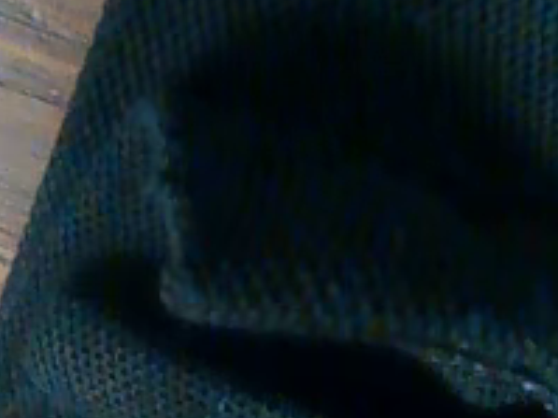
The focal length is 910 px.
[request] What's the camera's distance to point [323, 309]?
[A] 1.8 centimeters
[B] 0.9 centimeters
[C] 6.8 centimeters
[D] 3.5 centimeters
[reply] [C] 6.8 centimeters
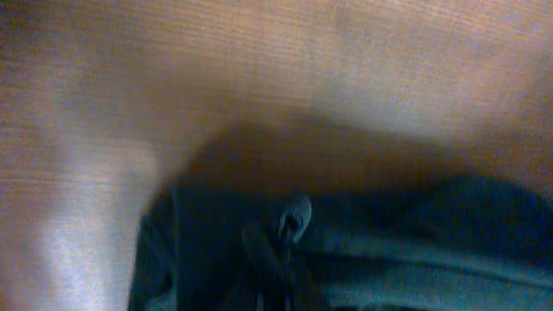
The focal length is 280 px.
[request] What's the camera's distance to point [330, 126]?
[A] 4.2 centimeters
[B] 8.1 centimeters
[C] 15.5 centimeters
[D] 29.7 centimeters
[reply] [C] 15.5 centimeters
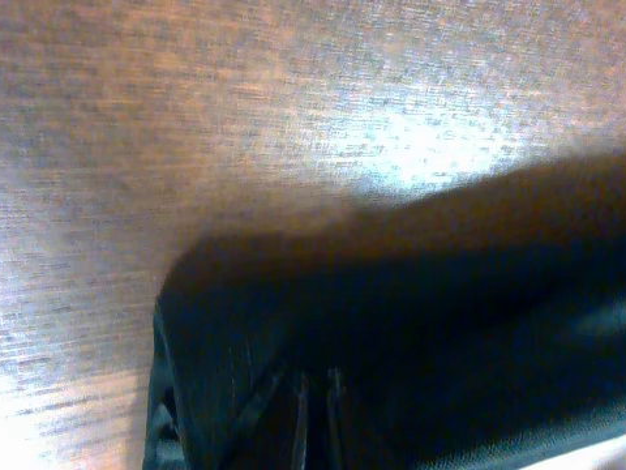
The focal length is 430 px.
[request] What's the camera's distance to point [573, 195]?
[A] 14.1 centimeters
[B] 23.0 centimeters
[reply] [A] 14.1 centimeters
